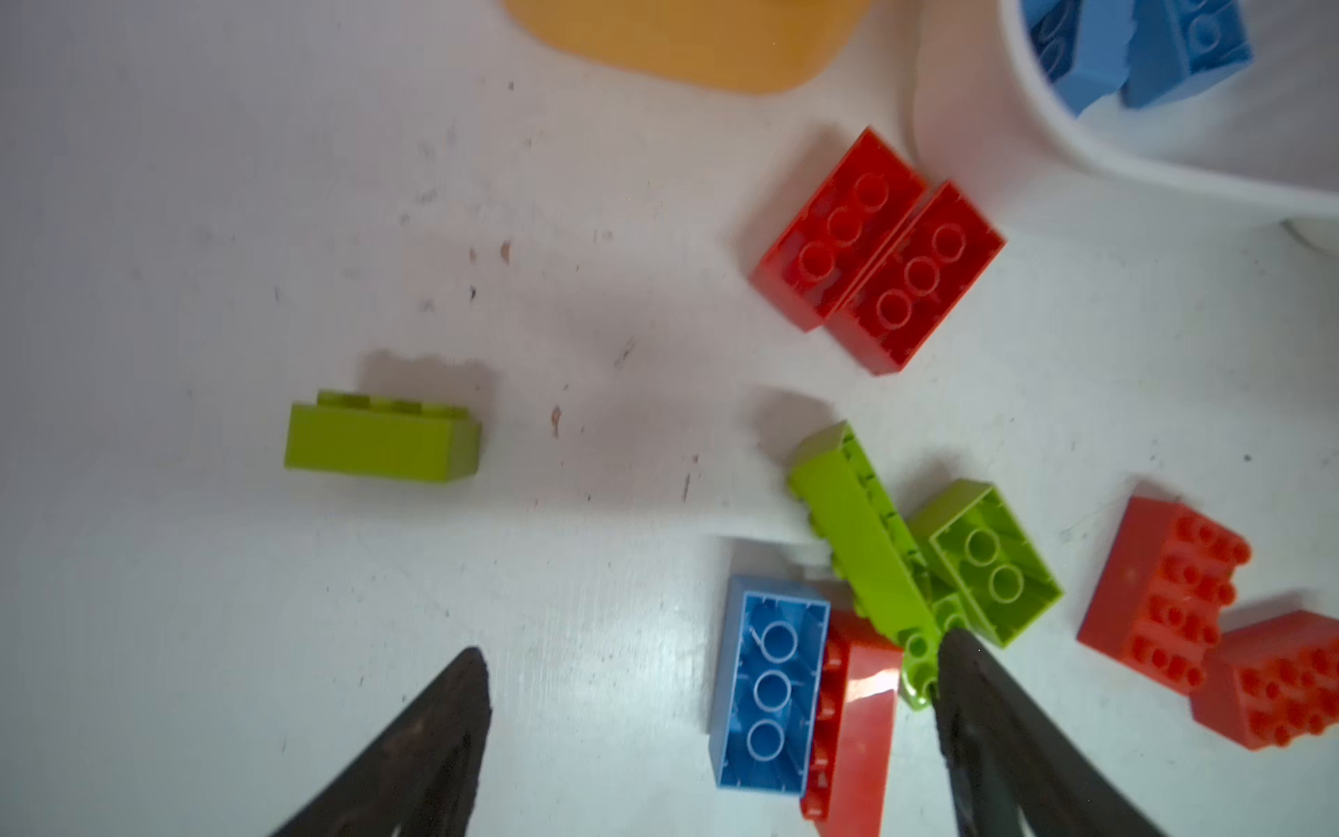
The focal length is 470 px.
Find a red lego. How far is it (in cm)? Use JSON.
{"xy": [1164, 588], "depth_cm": 18.4}
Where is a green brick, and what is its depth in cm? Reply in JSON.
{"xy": [356, 434], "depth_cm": 14.6}
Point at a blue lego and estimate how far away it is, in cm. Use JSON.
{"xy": [774, 637], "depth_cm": 17.3}
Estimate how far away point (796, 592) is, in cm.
17.2
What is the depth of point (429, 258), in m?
0.179
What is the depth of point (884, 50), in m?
0.197
